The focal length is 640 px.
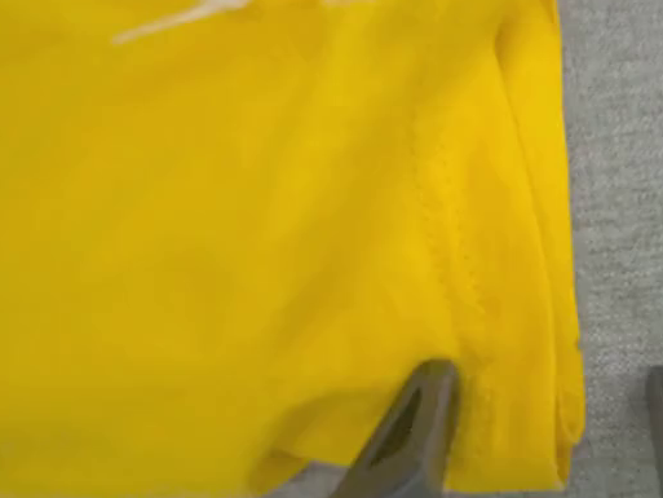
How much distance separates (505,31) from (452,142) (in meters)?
0.02

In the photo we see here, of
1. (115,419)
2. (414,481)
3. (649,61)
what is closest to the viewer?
(414,481)

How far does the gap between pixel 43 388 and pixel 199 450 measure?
1.13 inches

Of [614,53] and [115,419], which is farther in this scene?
[115,419]

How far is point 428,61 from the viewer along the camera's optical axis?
0.10 m

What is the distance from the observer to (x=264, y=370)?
0.365 ft

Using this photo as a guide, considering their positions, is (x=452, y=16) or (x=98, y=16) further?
(x=98, y=16)

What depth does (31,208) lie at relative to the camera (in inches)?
5.21

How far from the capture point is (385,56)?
0.10 metres

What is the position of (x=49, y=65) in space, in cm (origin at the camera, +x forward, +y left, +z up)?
(13.8, 4.9, 3.3)

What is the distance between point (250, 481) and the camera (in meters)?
0.11

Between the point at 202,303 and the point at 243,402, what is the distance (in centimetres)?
1.8

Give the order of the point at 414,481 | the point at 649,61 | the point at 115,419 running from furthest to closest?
1. the point at 115,419
2. the point at 649,61
3. the point at 414,481

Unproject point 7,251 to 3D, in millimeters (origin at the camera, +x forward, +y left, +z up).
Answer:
(132, 55, -1)

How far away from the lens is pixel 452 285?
0.10 m

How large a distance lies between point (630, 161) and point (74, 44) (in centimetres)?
10.2

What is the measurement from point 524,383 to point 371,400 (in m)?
0.03

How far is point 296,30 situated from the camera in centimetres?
11.8

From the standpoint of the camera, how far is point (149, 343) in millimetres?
117

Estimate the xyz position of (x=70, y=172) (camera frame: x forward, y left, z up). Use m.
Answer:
(0.131, 0.044, 0.013)

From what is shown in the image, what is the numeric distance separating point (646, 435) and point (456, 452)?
0.03 meters

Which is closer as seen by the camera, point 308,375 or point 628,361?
point 628,361

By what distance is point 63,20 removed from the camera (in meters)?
0.14
